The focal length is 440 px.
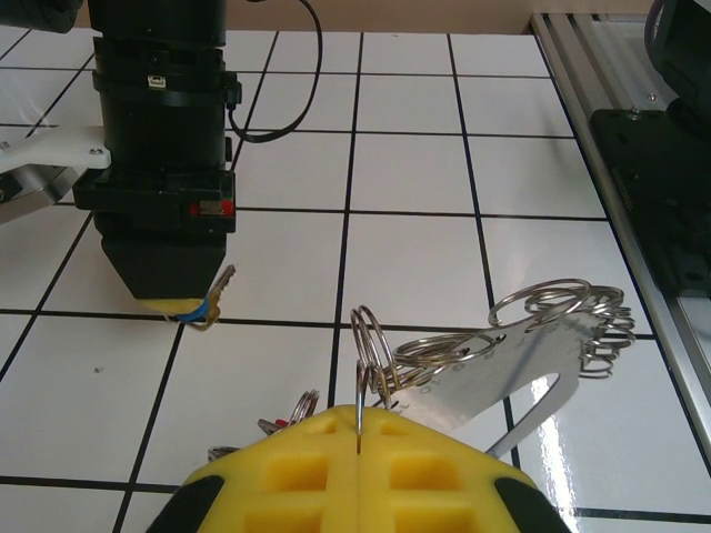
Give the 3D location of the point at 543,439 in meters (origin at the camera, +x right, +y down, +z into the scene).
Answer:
(0.104, 0.093, 0.237)

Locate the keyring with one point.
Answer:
(373, 348)

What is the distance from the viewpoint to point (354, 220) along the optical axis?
1.100 ft

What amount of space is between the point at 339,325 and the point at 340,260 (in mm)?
53

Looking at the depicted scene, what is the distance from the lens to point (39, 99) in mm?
440

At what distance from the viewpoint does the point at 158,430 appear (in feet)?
0.796

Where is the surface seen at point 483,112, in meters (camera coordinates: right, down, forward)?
(0.124, -0.149, 0.416)

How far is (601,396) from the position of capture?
0.822 ft

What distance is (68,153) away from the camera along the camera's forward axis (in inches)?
7.93

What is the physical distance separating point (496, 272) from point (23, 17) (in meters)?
0.285

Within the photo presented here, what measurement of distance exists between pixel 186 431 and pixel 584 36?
0.572 metres

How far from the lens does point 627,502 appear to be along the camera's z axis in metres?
0.218

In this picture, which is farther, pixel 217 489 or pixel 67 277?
pixel 67 277

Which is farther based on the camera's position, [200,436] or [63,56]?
[63,56]

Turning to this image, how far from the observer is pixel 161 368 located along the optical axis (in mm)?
265

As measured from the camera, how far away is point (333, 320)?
0.284 metres

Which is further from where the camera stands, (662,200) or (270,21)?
(270,21)

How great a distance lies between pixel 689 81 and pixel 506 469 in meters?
0.306
